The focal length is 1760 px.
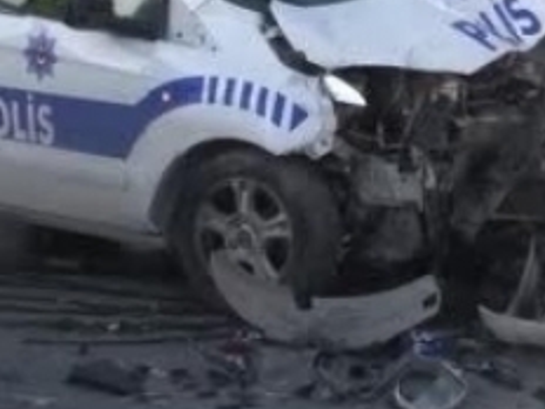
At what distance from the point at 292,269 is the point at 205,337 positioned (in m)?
0.45

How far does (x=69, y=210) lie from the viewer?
24.4 feet

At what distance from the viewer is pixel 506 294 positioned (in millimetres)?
6999

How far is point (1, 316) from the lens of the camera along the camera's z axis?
23.5 feet

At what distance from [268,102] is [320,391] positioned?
1168 mm

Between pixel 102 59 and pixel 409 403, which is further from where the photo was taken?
pixel 102 59

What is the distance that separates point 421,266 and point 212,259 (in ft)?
2.71

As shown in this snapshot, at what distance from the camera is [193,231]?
6961mm

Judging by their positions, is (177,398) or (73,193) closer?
(177,398)

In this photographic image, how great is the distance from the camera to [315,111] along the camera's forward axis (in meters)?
6.50

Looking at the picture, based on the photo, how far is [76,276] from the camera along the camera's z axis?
7955mm

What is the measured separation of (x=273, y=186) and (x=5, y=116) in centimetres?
144

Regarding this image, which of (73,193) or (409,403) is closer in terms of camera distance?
(409,403)

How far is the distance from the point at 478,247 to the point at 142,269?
171 centimetres

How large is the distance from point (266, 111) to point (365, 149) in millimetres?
405

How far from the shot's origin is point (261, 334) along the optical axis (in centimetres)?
669

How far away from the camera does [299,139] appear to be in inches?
256

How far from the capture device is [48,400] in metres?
6.01

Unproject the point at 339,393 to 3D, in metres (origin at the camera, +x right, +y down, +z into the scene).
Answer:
(0.23, 0.65, 6.06)

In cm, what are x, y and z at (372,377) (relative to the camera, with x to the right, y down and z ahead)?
(35, 61, 620)

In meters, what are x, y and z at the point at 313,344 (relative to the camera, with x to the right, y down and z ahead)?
(0.15, 0.52, 6.53)
